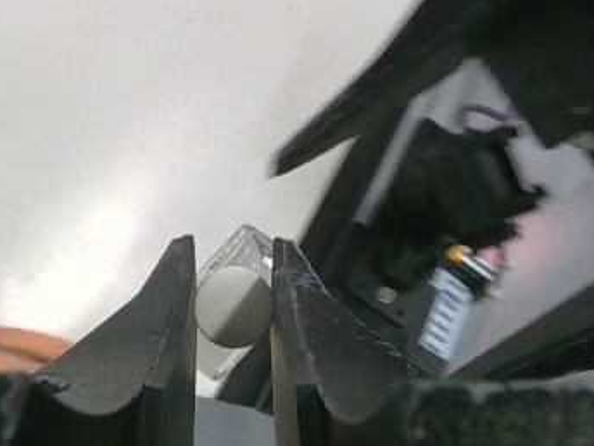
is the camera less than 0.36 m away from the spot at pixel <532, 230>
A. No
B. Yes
A

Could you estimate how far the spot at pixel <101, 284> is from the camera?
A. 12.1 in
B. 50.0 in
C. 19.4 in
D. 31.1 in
C

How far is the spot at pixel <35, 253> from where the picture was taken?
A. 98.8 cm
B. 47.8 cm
B

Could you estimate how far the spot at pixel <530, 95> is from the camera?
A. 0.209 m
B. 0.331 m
A

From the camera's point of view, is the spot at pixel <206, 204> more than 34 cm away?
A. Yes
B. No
A

